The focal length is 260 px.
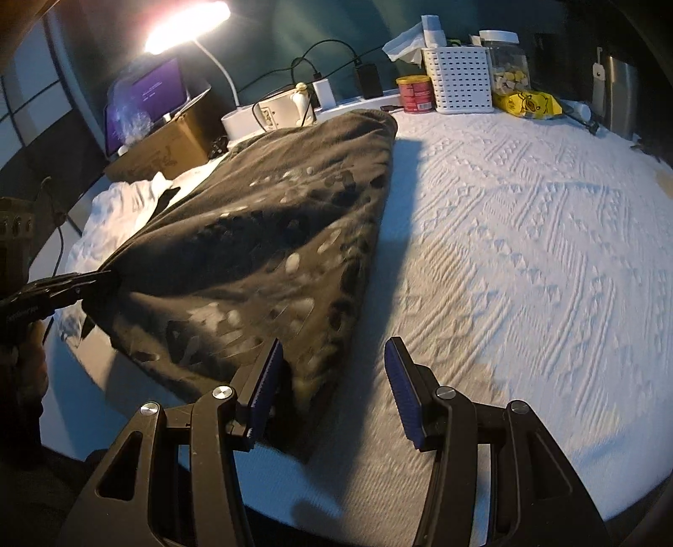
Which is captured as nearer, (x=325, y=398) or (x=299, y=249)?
(x=325, y=398)

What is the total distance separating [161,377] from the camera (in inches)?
5.01

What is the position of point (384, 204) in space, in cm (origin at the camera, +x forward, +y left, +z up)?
(20.2, -4.0, 5.7)

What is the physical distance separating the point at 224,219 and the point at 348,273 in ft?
0.32

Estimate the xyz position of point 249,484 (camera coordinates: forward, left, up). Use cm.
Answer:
(10.2, 4.5, -11.2)

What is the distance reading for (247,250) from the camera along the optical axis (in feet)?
0.57

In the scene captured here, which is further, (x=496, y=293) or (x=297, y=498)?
(x=496, y=293)

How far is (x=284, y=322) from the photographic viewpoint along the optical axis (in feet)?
0.46

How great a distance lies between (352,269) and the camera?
0.15 m

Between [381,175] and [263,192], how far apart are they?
9.9 cm

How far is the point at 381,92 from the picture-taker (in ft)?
1.24

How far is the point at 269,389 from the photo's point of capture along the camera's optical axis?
89 millimetres

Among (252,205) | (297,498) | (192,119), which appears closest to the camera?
(297,498)

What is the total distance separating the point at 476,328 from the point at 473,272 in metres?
0.04

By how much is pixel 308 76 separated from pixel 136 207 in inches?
16.81

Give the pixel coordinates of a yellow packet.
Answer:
(528, 103)

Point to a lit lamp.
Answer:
(186, 25)

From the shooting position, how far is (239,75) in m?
0.41

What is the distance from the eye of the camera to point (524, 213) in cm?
16.0
